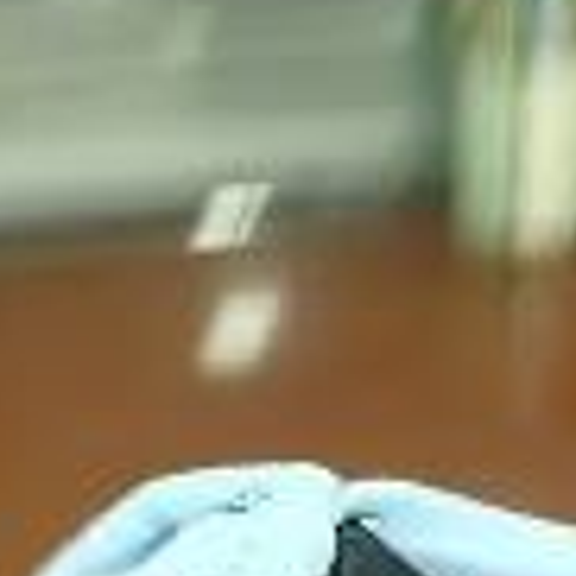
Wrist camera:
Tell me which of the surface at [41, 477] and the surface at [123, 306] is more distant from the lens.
The surface at [123, 306]

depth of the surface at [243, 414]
Around 1.23 m

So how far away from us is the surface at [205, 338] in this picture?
Around 1.34 m

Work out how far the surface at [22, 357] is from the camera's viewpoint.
Around 1.32 m

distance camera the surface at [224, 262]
Around 1.46 m

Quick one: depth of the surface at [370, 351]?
Around 1.32 m

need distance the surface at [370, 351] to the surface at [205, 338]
Around 0.15 m

